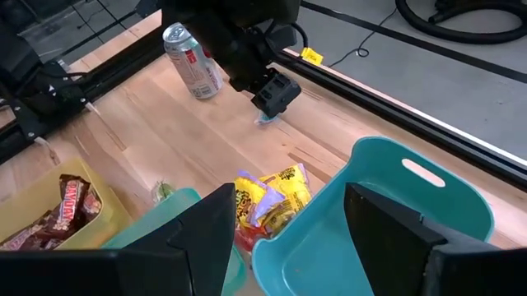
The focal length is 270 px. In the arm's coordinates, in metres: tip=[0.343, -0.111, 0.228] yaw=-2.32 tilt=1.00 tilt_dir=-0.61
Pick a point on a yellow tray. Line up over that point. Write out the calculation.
Yellow tray: pixel (37, 200)
Going straight down, the gripper lands at: (320, 284)
Gap right in the picture ≈ -0.389 m
Gap up in the picture ≈ 0.110 m
Picture right, in the arm's axes = (cos(yaw), sin(yaw)) = (cos(-2.32), sin(-2.32)) = (-0.681, -0.732)
Picture up, in the arm's axes = (-sin(yaw), cos(yaw)) = (0.732, -0.681)
Move = gap right × picture right + gap up × picture up = -0.389 × (-0.681, -0.732) + 0.110 × (0.732, -0.681) = (0.345, 0.210) m
Target = tip + move = (0.343, -0.111) + (0.345, 0.210) = (0.688, 0.099) m
Distance to move = √(0.345² + 0.210²) = 0.404 m
Lined up before moving (within 0.02 m)? 0.404 ≥ 0.02, so no
